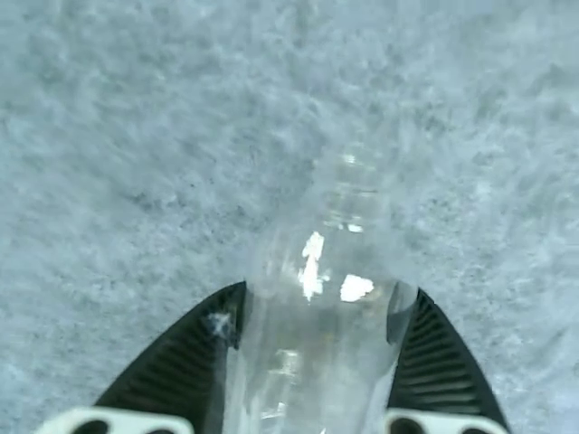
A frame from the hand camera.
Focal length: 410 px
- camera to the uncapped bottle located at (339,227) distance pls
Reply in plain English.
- Somewhere near 0.11 metres.
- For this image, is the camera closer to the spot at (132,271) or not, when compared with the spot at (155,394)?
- no
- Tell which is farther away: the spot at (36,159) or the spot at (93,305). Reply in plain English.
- The spot at (93,305) is more distant.
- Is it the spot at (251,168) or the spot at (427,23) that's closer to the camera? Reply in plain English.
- I'd say the spot at (427,23).
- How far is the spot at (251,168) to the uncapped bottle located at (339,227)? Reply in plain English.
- Roughly 0.03 metres in a straight line.
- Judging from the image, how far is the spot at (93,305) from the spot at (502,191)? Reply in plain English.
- 0.14 metres or so.
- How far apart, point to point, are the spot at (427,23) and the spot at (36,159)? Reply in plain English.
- I get 0.11 metres.
